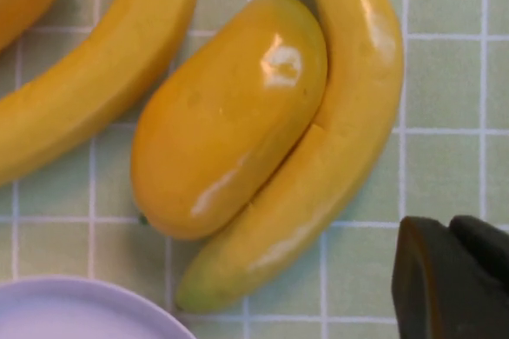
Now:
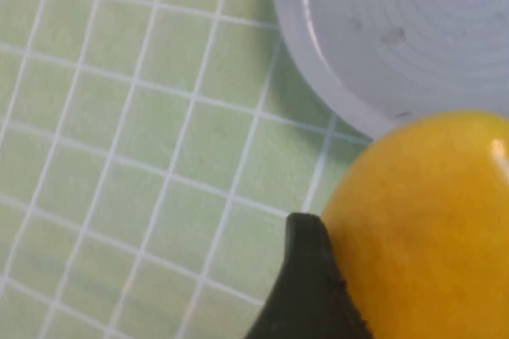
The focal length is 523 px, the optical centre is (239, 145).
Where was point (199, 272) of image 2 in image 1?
out of view
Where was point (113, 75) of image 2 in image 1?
out of view
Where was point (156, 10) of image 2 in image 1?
out of view
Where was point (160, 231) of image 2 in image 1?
out of view
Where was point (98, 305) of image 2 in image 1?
out of view
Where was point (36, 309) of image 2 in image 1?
out of view
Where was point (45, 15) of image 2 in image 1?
out of view
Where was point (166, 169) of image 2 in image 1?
out of view
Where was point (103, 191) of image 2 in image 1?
out of view
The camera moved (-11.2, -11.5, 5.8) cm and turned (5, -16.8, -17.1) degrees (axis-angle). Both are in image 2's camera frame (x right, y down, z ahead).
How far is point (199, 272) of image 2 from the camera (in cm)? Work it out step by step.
Same point in image 1: out of view, so can't triangulate
Depth by eye ≈ 28.3 cm
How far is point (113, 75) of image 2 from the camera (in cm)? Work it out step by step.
Same point in image 1: out of view, so can't triangulate
Depth by eye ≈ 31.9 cm
